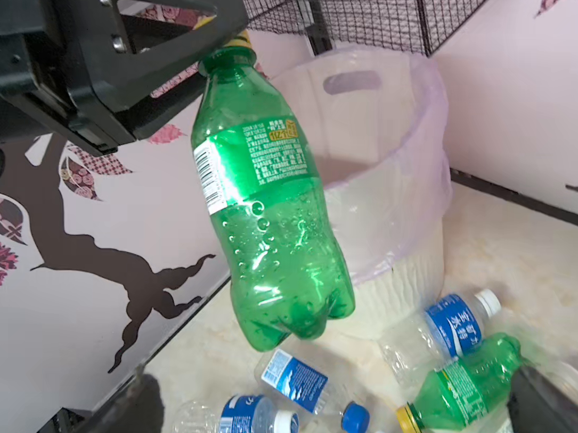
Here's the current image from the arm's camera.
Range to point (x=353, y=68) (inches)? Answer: 18.7
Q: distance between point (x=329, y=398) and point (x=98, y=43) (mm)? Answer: 425
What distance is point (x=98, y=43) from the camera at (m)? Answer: 0.157
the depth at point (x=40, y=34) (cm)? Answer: 14.4
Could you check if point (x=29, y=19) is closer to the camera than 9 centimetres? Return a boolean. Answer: False
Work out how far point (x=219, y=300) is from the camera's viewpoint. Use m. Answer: 0.691
